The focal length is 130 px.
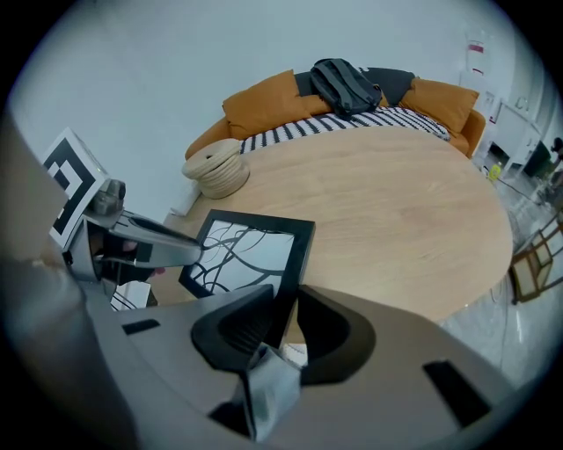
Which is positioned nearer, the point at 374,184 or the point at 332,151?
the point at 374,184

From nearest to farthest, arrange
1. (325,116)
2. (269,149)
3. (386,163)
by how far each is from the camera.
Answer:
(386,163) < (269,149) < (325,116)

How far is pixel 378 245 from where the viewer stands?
157mm

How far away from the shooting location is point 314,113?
2.179 feet

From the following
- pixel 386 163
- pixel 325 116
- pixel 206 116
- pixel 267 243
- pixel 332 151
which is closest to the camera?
pixel 267 243

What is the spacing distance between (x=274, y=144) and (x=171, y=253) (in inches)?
16.55

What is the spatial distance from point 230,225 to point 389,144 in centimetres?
40.4

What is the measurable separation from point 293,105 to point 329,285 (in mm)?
886

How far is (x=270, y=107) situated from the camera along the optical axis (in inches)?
24.73

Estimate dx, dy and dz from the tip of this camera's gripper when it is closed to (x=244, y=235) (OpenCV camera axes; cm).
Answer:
(-3.6, -3.9, 3.5)

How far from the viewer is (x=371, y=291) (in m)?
0.13

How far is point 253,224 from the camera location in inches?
5.61

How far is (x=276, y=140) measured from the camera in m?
0.58

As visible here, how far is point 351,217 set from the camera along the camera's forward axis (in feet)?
0.63

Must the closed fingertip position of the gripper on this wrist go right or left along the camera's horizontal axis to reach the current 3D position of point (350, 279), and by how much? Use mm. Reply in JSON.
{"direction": "right", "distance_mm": 90}

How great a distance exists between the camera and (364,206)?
0.19 meters

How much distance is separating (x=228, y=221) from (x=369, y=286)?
0.19 metres

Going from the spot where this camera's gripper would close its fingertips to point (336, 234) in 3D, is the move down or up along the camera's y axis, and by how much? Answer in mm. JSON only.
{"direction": "up", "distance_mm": 36}

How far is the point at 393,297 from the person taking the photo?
0.12 metres

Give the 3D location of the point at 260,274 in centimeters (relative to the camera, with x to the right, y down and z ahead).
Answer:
(-2.3, 5.1, 12.3)

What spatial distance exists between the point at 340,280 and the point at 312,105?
93.0cm

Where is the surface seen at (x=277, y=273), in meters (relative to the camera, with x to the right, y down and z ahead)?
(-0.006, 0.048, 0.119)

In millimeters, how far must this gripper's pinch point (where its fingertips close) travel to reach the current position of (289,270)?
19

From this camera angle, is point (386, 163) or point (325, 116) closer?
point (386, 163)

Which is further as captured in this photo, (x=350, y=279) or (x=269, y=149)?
(x=269, y=149)

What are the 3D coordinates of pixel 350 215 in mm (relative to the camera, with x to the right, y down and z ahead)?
(103, -11, 193)

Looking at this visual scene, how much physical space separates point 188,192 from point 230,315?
1.299ft
